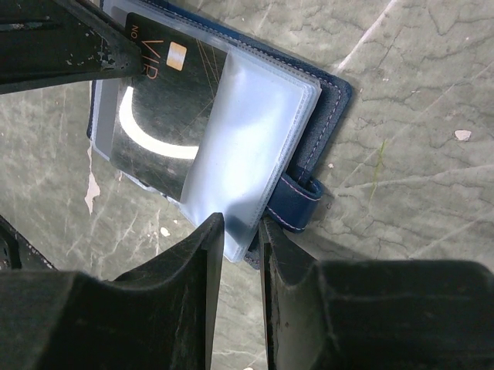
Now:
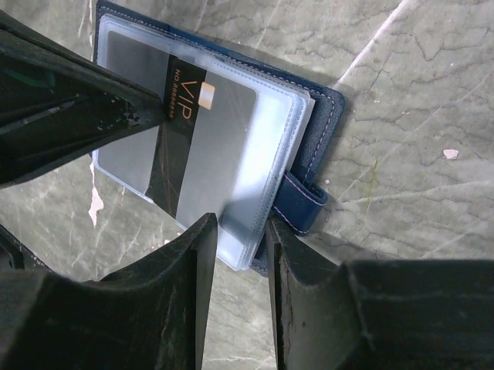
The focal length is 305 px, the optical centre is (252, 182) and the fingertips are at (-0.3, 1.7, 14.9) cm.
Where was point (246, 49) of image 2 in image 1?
[250, 26]
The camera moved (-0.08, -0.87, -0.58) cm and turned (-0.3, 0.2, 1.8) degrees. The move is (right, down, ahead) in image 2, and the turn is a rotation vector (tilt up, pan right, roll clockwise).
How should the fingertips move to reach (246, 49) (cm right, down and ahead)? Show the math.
In image 1: (250, 26)
Lens distortion: small
Without the rotation = (250, 26) rotated by (0.3, -0.2, -1.8) degrees = (244, 24)
Disparity in y = 24 − 49 = -25 px
Pixels from centre = 24 − 182 = -158 px
Depth = (focal length × move down − pixels from centre × move ahead) ÷ disparity = (305 × (-0.87) − (-158) × (-0.58)) ÷ (-25) = (-265.35 − 91.64) ÷ (-25) = -356.99 ÷ (-25) = 14.3 cm
Right of the camera = (x − centre x) × depth ÷ focal length = (246 − 252) × 14.3 ÷ 305 = -0.3 cm
Down from the camera = (y − centre y) × depth ÷ focal length = (49 − 182) × 14.3 ÷ 305 = -6.2 cm
Offset = (right, down, depth) − fingertips = (-0.3, -6.2, 14.3) − (-0.3, 1.7, 14.9) = (0.0, -7.9, -0.6) cm
Between the fingers? no
